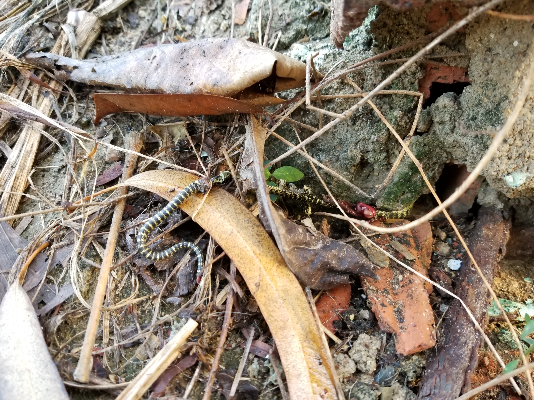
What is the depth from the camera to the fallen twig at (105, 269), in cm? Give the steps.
Opposite edges: (137, 131), (78, 382)
Real size parallel to the image plane ≈ 18.8 cm
Size in the image = √((137 - 78)² + (382 - 131)²) = 258 px
Focal length ≈ 400 px
Distance = focal length · real size / size in the image = 400 · 18.8 / 258 = 29.1 cm
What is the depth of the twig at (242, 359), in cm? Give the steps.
Opposite edges: (254, 327), (230, 399)
Real size parallel to the image plane ≈ 5.1 cm
Size in the image = √((254 - 230)² + (399 - 327)²) = 76 px
Distance = focal length · real size / size in the image = 400 · 5.1 / 76 = 26.8 cm
